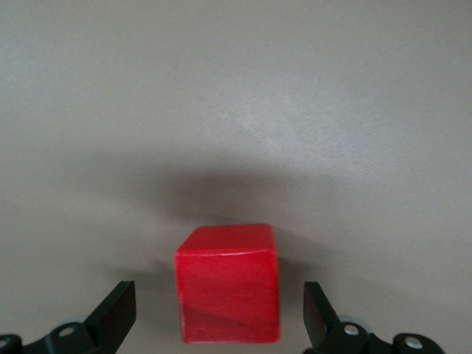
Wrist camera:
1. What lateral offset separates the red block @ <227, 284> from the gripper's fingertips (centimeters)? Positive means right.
0.6
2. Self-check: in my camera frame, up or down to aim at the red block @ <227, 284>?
up
